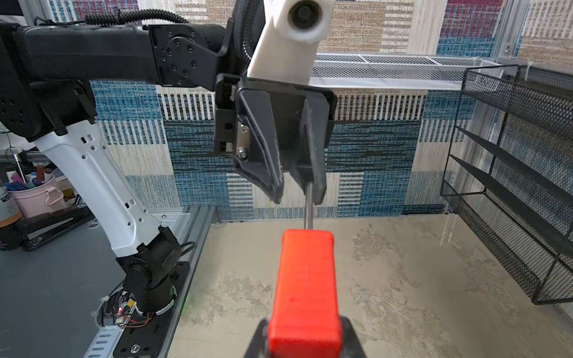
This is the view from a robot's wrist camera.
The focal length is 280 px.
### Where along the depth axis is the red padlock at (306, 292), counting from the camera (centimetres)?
8.6 centimetres

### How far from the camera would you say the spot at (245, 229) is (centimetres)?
74.1 centimetres

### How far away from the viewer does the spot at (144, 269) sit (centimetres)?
46.4 centimetres

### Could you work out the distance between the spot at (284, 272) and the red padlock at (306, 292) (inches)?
0.4 inches

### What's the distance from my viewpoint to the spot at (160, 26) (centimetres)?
28.5 centimetres

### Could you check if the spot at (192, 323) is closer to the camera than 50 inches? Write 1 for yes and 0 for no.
1

